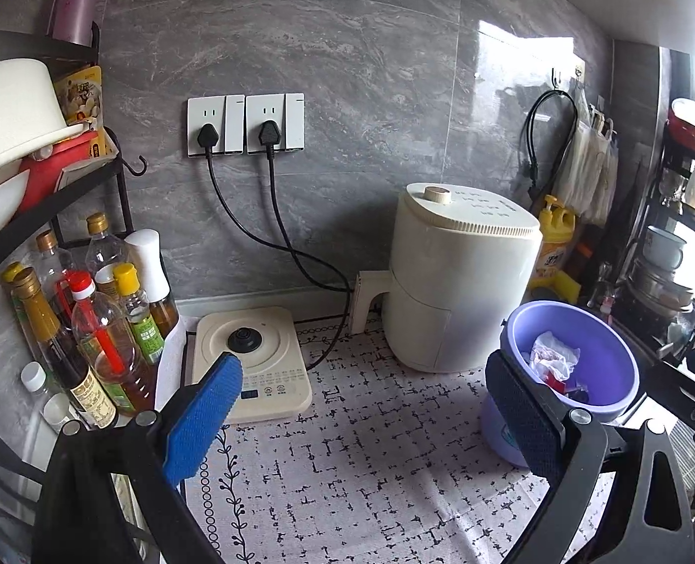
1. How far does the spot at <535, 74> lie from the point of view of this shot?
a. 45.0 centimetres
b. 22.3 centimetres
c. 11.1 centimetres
a
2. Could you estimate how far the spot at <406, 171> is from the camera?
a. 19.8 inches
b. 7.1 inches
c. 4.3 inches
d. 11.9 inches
a
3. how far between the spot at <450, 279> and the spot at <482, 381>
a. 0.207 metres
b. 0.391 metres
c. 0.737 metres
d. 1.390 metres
a
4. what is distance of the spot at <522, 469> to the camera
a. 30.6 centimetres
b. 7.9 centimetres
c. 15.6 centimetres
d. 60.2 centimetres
a
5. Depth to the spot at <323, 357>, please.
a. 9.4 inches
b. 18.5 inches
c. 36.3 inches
b
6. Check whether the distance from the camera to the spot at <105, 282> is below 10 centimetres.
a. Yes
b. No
b
